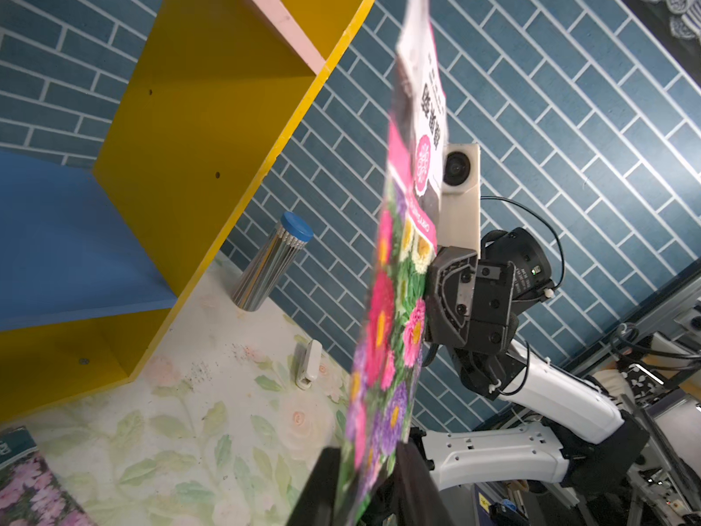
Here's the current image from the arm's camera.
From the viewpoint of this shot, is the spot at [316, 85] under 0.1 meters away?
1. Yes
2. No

2. No

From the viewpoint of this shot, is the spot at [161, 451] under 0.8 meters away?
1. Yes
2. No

1. Yes

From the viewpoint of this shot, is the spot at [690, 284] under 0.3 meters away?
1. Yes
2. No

2. No

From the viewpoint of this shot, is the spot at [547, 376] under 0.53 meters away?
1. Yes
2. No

1. Yes

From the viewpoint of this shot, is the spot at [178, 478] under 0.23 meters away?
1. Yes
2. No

2. No

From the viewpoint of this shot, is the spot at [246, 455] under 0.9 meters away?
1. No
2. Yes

2. Yes

